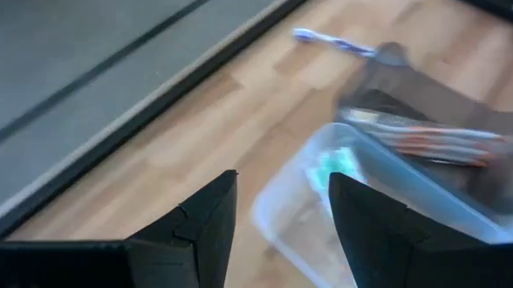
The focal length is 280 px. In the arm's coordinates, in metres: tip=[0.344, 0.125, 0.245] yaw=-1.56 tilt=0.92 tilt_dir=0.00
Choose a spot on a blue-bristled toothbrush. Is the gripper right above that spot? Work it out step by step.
Blue-bristled toothbrush: at (309, 36)
Spot straight below the gripper: (265, 267)
Error right in the picture ≈ 0.073 m
Error up in the picture ≈ 0.335 m
Picture right, in the arm's axes = (cos(yaw), sin(yaw)) = (cos(-1.56), sin(-1.56)) = (0.011, -1.000)
Picture up, in the arm's axes = (-sin(yaw), cos(yaw)) = (1.000, 0.011)
Move = error right · picture right + error up · picture up = 0.073 · (0.011, -1.000) + 0.335 · (1.000, 0.011) = (0.336, -0.069) m
Target = tip + move = (0.344, 0.125) + (0.336, -0.069) = (0.680, 0.056) m
Distance to move = √(0.336² + (-0.069)²) = 0.343 m
Lined up (within 0.02 m)? 0.343 ≥ 0.02, so no
